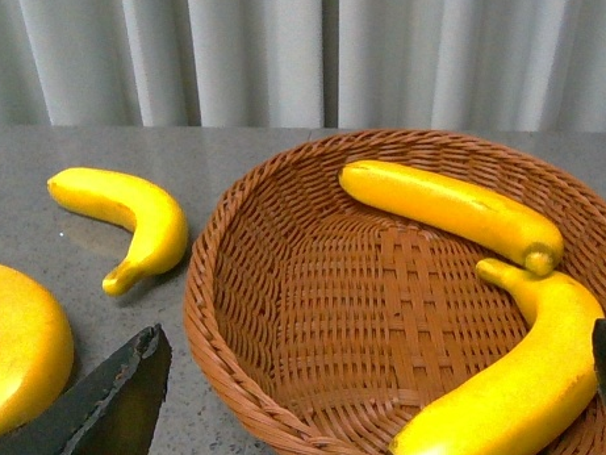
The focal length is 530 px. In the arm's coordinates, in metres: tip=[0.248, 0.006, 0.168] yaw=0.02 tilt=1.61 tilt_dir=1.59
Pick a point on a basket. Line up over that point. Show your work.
Basket: pixel (338, 313)
Where the gripper would land: below the picture
Offset right in the picture ~ -0.001 m
Offset up in the picture ~ 0.184 m
Picture right, in the arm's axes = (cos(yaw), sin(yaw)) = (cos(0.02), sin(0.02)) = (1.000, 0.020)
Picture up, in the arm's axes = (-sin(yaw), cos(yaw)) = (-0.020, 1.000)
Move = offset right * picture right + offset up * picture up = -0.001 * (1.000, 0.020) + 0.184 * (-0.020, 1.000) = (-0.005, 0.184) m
Target = tip + move = (0.248, 0.006) + (-0.005, 0.184) = (0.243, 0.190) m
Distance to move = sqrt((-0.005)**2 + 0.184**2) = 0.184 m
Already lined up (within 0.02 m)? 0.184 >= 0.02, so no
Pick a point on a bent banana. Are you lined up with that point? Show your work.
Bent banana: pixel (455, 205)
Where the gripper would land: below the picture
Offset right in the picture ~ 0.085 m
Offset up in the picture ~ 0.264 m
Picture right, in the arm's axes = (cos(yaw), sin(yaw)) = (cos(0.02), sin(0.02)) = (1.000, 0.020)
Picture up, in the arm's axes = (-sin(yaw), cos(yaw)) = (-0.020, 1.000)
Move = offset right * picture right + offset up * picture up = 0.085 * (1.000, 0.020) + 0.264 * (-0.020, 1.000) = (0.080, 0.266) m
Target = tip + move = (0.248, 0.006) + (0.080, 0.266) = (0.328, 0.272) m
Distance to move = sqrt(0.080**2 + 0.266**2) = 0.278 m
Lined up (within 0.02 m)? 0.278 >= 0.02, so no
